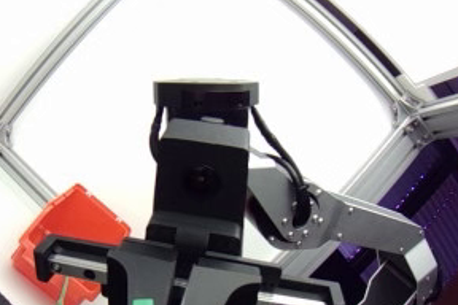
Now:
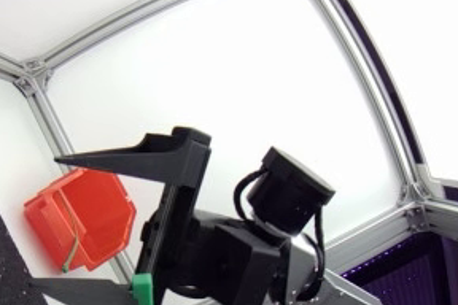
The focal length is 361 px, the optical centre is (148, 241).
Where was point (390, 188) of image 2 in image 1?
[381, 112]
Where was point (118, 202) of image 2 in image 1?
[109, 226]
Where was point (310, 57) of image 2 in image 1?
[248, 16]
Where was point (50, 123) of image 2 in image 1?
[23, 174]
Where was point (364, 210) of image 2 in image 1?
[363, 145]
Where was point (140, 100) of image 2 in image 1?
[101, 122]
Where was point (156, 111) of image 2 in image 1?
[119, 127]
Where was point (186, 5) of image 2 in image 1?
[110, 16]
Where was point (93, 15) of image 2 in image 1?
[26, 59]
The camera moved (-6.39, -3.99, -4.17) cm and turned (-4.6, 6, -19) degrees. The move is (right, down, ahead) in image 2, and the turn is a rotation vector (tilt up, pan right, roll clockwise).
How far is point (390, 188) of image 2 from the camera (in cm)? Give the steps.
In image 1: (381, 112)
Lens distortion: too large to triangulate
Estimated depth ~ 75.1 cm
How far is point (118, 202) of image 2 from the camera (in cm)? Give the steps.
In image 1: (109, 226)
Lens distortion: small
Without the rotation = (109, 226) rotated by (4.6, -6, 19) degrees = (82, 178)
Shift in x = 82 - 118 = -36 px
Pixels from centre = 82 - 148 = -66 px
Depth = (focal length * move right - pixels from centre * move ahead) / shift = (361 * (-6.39) - (-66) * (-4.17)) / (-36) = (-2306.79 - 275.22) / (-36) = -2582.01 / (-36) = 71.7 cm
